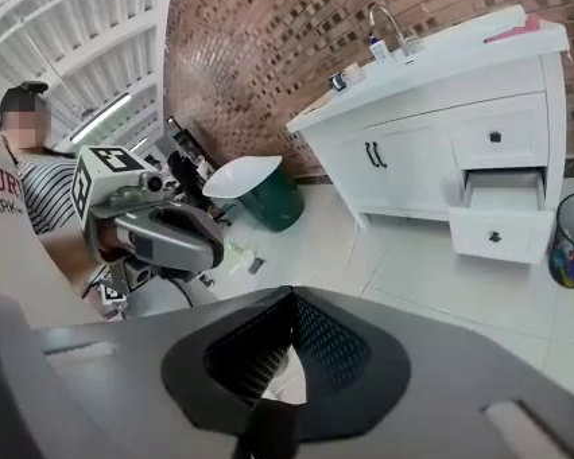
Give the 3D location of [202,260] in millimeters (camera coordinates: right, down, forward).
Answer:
(-72, 28, 173)

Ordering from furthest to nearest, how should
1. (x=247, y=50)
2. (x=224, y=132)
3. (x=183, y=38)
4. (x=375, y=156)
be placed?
1. (x=224, y=132)
2. (x=183, y=38)
3. (x=247, y=50)
4. (x=375, y=156)

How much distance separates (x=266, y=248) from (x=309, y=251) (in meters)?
0.549

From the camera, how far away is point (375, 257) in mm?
1130

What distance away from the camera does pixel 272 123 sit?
1.780 metres

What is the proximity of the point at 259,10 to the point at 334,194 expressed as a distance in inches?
61.42

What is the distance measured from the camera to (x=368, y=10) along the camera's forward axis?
0.566 meters

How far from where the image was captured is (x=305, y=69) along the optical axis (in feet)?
3.533

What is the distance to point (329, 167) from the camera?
1.053 metres

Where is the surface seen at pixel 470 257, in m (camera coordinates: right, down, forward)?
(0.835, 0.167, 0.749)

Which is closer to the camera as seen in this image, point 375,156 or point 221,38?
point 375,156

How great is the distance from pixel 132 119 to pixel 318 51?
442.2 centimetres

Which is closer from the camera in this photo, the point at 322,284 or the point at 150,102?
the point at 322,284

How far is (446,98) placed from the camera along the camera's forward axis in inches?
16.07

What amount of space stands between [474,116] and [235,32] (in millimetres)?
1652

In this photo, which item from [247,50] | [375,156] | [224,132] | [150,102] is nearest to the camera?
[375,156]

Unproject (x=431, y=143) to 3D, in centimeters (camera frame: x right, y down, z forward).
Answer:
(49.9, -27.8, 56.0)

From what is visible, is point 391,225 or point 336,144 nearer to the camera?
point 336,144

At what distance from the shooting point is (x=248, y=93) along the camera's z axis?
5.269 ft

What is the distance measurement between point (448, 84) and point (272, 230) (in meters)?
1.770

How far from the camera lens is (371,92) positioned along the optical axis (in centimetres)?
51.9

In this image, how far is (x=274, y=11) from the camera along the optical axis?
31.49 inches

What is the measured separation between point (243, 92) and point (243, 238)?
1587mm
